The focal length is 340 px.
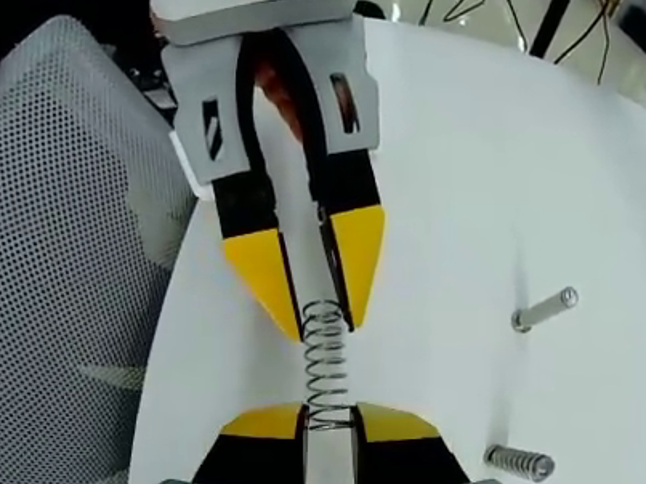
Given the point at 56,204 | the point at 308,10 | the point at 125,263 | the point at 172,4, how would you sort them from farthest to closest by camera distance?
1. the point at 125,263
2. the point at 56,204
3. the point at 308,10
4. the point at 172,4

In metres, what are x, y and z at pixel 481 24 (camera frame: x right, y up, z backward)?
(0.507, 0.710, -0.845)

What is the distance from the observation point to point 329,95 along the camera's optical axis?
0.125m

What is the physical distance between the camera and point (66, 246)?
16.5 cm

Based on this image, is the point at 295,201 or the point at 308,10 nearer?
the point at 308,10

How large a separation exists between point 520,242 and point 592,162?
18.3 cm

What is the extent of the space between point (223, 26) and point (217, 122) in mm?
39

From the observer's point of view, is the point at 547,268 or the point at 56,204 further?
the point at 547,268

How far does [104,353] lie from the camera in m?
0.188

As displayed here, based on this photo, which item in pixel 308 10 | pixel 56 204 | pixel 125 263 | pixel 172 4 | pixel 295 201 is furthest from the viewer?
pixel 295 201

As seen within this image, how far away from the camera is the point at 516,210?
0.258 meters

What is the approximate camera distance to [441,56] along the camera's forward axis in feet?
1.169

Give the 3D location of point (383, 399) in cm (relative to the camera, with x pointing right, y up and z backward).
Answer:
(3.7, -9.4, -18.6)

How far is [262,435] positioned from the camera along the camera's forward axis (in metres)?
0.086

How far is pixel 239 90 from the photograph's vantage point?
122 millimetres

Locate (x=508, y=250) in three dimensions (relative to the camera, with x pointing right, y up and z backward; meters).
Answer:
(0.146, -0.004, -0.239)

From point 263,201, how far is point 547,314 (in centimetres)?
17.9

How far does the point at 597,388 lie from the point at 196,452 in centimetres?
29.3

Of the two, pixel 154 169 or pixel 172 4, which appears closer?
pixel 172 4

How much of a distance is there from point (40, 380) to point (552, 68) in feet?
2.135

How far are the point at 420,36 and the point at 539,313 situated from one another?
0.371 metres

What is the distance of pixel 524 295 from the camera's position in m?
0.221

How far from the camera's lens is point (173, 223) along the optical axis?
0.250 meters
